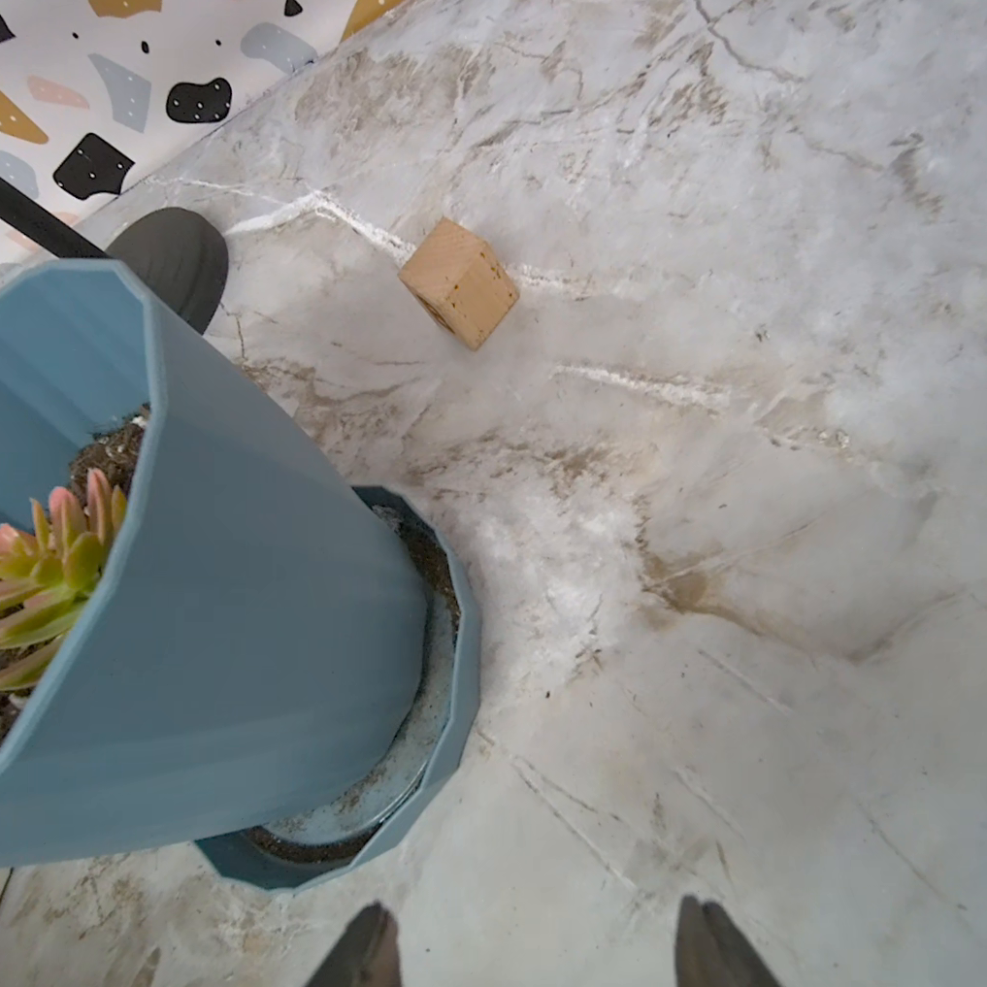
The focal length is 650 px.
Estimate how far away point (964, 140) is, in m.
0.21
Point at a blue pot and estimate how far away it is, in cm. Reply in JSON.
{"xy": [222, 696], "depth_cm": 14.2}
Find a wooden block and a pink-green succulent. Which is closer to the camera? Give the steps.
Wooden block: pixel (455, 275), depth ≈ 24.7 cm
Pink-green succulent: pixel (42, 566), depth ≈ 16.3 cm
Depths: 16.3 < 24.7
Closer to the camera: pink-green succulent
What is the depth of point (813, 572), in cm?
19.0
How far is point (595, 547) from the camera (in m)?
0.22
